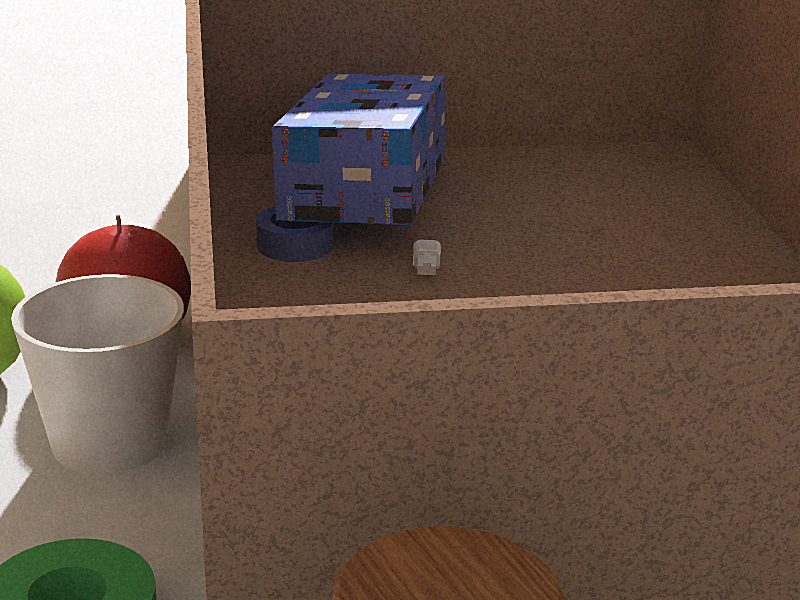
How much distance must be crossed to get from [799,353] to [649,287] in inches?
14.63

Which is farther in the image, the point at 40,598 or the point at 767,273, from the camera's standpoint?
the point at 767,273

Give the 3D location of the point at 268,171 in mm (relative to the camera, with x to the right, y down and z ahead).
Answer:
(-98, -95, 1041)

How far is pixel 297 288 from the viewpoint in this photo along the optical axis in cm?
86.7

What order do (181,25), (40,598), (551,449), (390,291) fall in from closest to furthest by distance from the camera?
(551,449), (40,598), (390,291), (181,25)

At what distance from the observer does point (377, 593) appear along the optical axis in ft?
1.43

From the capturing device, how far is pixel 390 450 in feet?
1.65

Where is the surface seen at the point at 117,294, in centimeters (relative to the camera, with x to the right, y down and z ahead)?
(-14.4, -0.3, 71.5)

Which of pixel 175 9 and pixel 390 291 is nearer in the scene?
pixel 390 291

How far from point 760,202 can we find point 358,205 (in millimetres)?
295

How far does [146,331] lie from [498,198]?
0.36 metres

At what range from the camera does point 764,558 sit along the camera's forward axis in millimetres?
550

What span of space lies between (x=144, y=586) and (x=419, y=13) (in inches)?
22.80

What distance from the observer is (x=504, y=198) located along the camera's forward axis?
3.292 ft

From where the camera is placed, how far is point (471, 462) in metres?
0.51

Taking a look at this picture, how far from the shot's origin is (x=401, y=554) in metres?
0.45

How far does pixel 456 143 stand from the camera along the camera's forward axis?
109.1 cm

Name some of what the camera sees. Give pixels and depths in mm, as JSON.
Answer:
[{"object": "box", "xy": [360, 149], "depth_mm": 876}]
